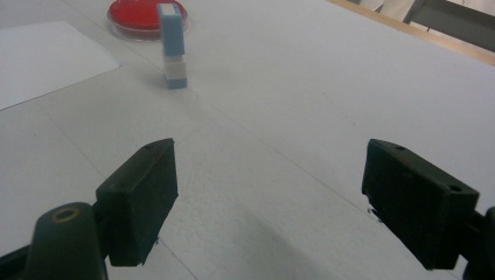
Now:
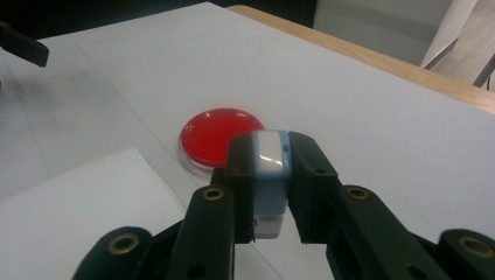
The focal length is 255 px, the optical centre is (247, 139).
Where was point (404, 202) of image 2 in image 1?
[291, 57]
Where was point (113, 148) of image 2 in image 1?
[41, 20]
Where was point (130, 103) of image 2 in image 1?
out of view
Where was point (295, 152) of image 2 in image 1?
on the gripper
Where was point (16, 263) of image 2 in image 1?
out of view
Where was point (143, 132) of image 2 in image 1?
[71, 11]
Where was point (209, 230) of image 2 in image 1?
on the gripper
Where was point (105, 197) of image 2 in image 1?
[38, 49]
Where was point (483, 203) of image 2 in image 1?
[345, 59]
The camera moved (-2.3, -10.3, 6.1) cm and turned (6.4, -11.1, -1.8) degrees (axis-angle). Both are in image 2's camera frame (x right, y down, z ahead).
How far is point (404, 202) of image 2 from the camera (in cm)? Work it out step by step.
Same point in image 1: (291, 57)
Lens distortion: small
With the camera's turn undone = (291, 57) rotated by (-6.4, 11.1, 1.8) degrees = (344, 86)
Shift in y = 86 - 202 = -116 px
Pixels from centre = 86 - 139 = -53 px
Depth = (focal length × move down - pixels from centre × move ahead) / shift = (255 × (-10.3) - (-53) × 6.1) / (-116) = (-2626.5 - (-323.3)) / (-116) = -2303.2 / (-116) = 19.9 cm
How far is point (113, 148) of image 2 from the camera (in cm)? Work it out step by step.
Same point in image 1: (41, 20)
Lens distortion: small
With the camera's turn undone = (41, 20) rotated by (-6.4, 11.1, 1.8) degrees = (121, 60)
Shift in y = 60 - 148 = -88 px
Pixels from centre = 60 - 139 = -79 px
Depth = (focal length × move down - pixels from centre × move ahead) / shift = (255 × (-10.3) - (-79) × 6.1) / (-88) = (-2626.5 - (-481.9)) / (-88) = -2144.6 / (-88) = 24.4 cm
